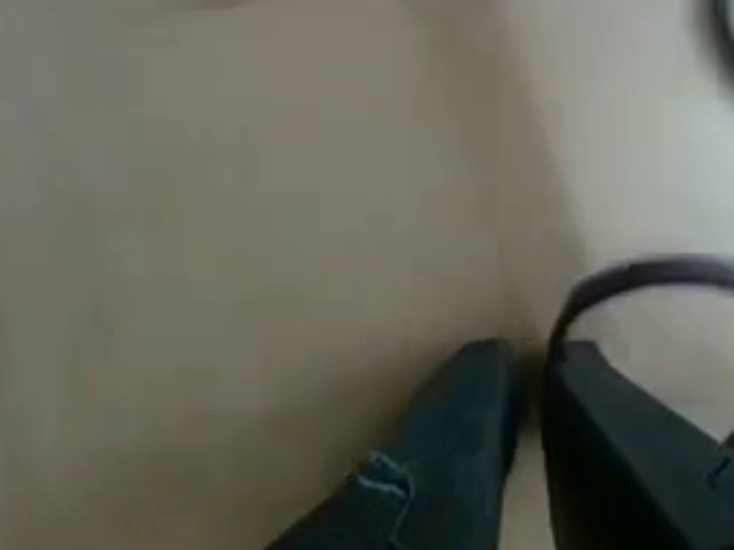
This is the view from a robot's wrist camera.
Now find how far the spot at pixel (628,394) is from the spot at pixel (70,257). In inches, please.
About 2 inches.

Now find how far the spot at pixel (515,26) is from the spot at pixel (116,215). In inches, please.
About 2 inches.

Depth of the spot at pixel (196,334) from the viewer? In inches, please.
About 4 inches.

Depth estimate for the spot at pixel (628,394), please. In inches, please.
About 3 inches.

From this vantage point, how far off is the spot at pixel (268,196)? In inches, please.
About 4 inches.

How far is the spot at pixel (116,215) from where the picture was taken? In inches, please.
About 4 inches.

depth from camera for the spot at pixel (259,50)
In inches, please.
About 4 inches.

